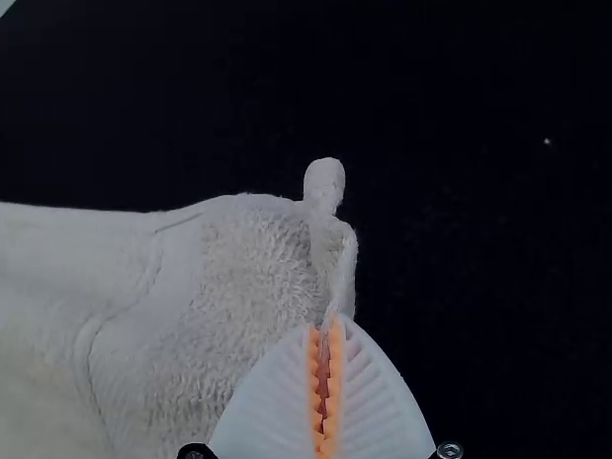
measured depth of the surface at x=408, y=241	22.3 centimetres
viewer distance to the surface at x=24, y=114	40.5 centimetres
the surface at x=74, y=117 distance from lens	36.6 centimetres
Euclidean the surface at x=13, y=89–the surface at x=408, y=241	42.7 centimetres
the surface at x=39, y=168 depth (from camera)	34.8 centimetres
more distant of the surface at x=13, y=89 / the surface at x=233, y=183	The surface at x=13, y=89
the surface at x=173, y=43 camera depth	37.1 centimetres
